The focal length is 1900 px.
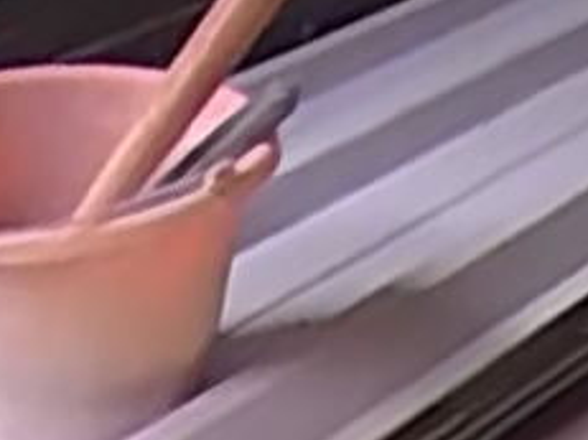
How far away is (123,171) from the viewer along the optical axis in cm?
114.0

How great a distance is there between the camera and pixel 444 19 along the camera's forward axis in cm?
194.0

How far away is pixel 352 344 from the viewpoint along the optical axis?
3.923 feet

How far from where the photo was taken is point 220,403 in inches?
42.16

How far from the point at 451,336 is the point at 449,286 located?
0.118 ft

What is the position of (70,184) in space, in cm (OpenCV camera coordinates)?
(-13.5, -2.2, 113.9)

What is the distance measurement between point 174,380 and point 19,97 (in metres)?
0.211

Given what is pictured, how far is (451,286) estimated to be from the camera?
4.086 feet

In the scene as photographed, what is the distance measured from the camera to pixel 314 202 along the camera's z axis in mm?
1462

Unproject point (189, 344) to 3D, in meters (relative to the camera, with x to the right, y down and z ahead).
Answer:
(-0.058, 0.069, 1.048)

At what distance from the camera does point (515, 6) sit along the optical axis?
1.908 m

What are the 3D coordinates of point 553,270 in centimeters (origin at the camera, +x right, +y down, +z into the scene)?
(16.7, 3.3, 125.3)

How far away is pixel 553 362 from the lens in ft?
4.047

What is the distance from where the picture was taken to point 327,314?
123.9 centimetres
